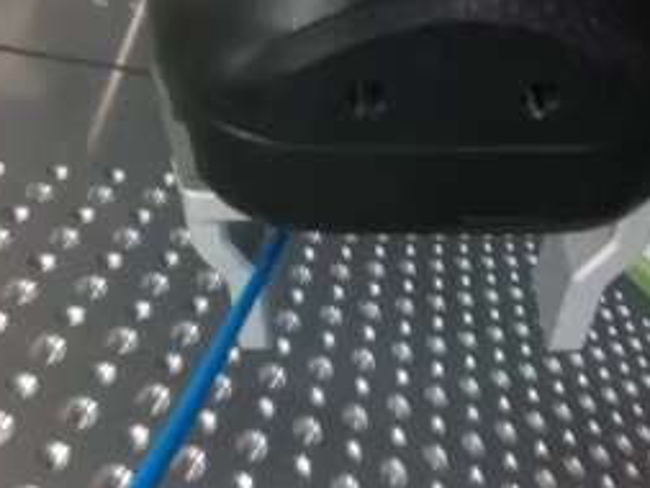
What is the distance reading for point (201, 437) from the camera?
197 mm

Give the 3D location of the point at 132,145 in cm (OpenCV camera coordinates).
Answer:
(-6.9, -3.5, 28.7)

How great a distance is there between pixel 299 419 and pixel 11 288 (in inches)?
3.31

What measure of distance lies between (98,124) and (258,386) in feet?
0.402

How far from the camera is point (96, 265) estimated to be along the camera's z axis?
0.746 feet

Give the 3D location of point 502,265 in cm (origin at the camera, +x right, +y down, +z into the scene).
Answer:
(8.3, 1.0, 36.4)

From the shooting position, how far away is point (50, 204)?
239mm

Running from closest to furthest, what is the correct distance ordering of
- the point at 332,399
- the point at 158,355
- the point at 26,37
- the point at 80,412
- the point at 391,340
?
the point at 80,412 → the point at 158,355 → the point at 332,399 → the point at 391,340 → the point at 26,37

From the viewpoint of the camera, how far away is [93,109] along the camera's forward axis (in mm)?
293

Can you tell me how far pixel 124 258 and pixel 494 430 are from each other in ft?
0.440

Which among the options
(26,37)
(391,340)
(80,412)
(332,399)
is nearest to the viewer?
(80,412)

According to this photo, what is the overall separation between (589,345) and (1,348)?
251 millimetres

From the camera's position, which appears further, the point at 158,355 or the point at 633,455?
the point at 633,455

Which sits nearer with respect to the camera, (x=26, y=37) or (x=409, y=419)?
(x=409, y=419)

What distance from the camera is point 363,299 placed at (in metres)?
0.283

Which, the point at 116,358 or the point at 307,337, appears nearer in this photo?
the point at 116,358

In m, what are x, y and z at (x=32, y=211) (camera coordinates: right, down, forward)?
(-0.085, -0.009, 0.233)

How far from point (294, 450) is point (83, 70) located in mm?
180

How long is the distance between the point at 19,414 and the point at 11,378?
0.034 ft

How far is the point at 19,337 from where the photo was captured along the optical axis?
194mm

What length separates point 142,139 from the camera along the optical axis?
0.961 ft

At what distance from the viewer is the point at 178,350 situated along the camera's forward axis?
8.54 inches

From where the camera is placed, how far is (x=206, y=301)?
24.0 centimetres
